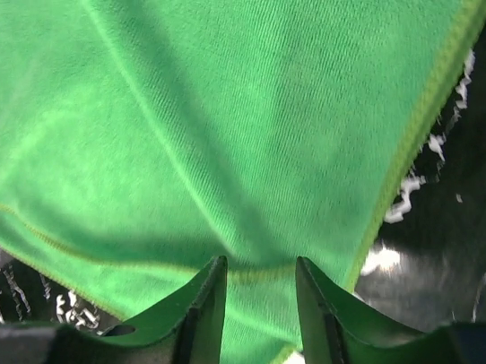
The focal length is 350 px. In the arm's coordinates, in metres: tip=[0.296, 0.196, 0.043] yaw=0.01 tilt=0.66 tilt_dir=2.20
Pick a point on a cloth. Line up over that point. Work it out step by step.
Cloth: pixel (158, 136)
Going straight down, the gripper lands at: (285, 239)
Gap right in the image ≈ -0.063 m
Gap up in the image ≈ 0.049 m
Image right, in the arm's axes = (cos(yaw), sin(yaw)) = (cos(0.01), sin(0.01)) = (1.000, 0.010)
Image up, in the arm's axes = (-sin(yaw), cos(yaw)) = (-0.010, 1.000)
Move = gap right * image right + gap up * image up = -0.063 * (1.000, 0.010) + 0.049 * (-0.010, 1.000) = (-0.063, 0.048) m
New position = tip + move = (0.296, 0.196) + (-0.063, 0.048) = (0.233, 0.244) m
Distance to move = sqrt((-0.063)^2 + 0.048^2) = 0.079 m
Lined up before moving (within 0.02 m)? 0.079 >= 0.02, so no
